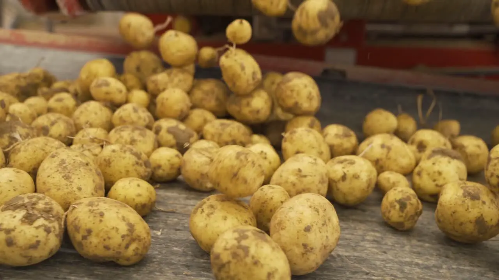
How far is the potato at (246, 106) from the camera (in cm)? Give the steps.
Edge pixels: (226, 105), (272, 105)
Actual span ≈ 5.3 cm
Span in pixels = 272 - 226 = 46 px
Focal length ≈ 770 px
Distance = focal length · actual span / span in pixels = 770 · 5.3 / 46 = 88.7 cm
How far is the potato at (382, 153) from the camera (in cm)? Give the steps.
Edge pixels: (357, 153), (414, 153)
Actual span ≈ 6.2 cm
Span in pixels = 414 - 357 = 57 px
Distance = focal length · actual span / span in pixels = 770 · 6.2 / 57 = 83.8 cm
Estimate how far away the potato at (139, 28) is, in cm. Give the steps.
Edge pixels: (136, 13), (136, 48)
Actual span ≈ 4.4 cm
Span in pixels = 48 - 13 = 35 px
Distance = focal length · actual span / span in pixels = 770 · 4.4 / 35 = 96.8 cm
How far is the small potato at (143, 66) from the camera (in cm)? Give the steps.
Edge pixels: (123, 67), (163, 67)
Actual span ≈ 5.1 cm
Span in pixels = 163 - 123 = 40 px
Distance = focal length · actual span / span in pixels = 770 · 5.1 / 40 = 98.2 cm
